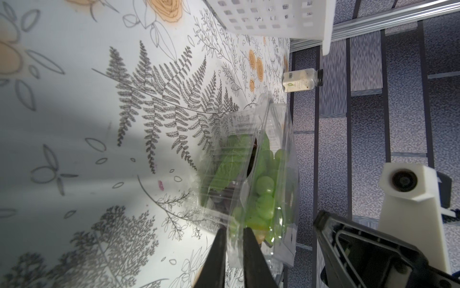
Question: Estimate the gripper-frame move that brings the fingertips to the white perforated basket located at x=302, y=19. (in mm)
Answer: right by 57, up by 113 and forward by 98

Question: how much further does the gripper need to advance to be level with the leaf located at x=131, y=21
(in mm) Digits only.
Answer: 53

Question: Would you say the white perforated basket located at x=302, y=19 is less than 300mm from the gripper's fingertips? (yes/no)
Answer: yes

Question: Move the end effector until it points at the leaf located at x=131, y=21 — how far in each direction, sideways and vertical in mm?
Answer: left by 59 and up by 105

